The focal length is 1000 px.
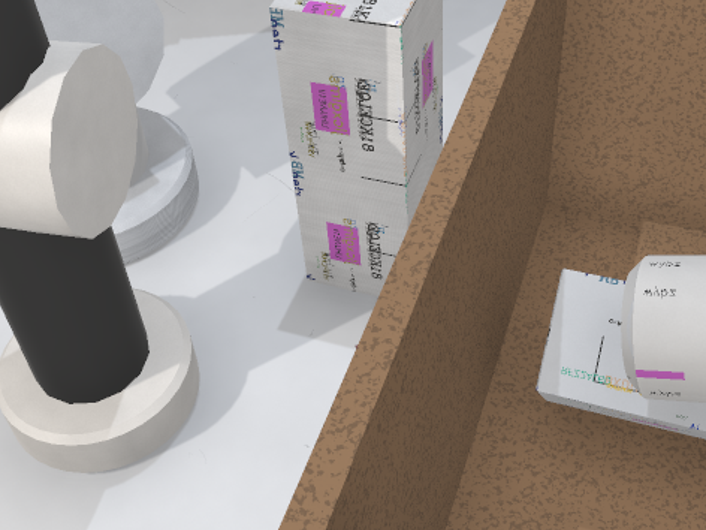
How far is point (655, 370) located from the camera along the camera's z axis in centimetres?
41.7

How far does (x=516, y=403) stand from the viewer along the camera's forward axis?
22.08 inches

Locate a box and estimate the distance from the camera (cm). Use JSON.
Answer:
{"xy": [359, 101], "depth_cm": 51.4}

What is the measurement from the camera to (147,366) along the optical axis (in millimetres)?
554

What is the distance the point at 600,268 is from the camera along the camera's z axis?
625mm

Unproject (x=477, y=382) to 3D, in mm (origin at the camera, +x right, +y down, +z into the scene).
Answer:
(64, 60, 518)

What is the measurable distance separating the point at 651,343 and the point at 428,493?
11.3 cm

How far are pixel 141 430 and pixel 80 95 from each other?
20.1 cm

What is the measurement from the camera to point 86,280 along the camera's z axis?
48.2cm

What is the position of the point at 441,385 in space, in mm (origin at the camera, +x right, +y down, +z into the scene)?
(36, 49, 413)

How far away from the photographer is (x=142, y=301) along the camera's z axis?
587mm

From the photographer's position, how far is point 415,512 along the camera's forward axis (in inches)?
16.24

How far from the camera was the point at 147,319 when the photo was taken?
22.74 inches
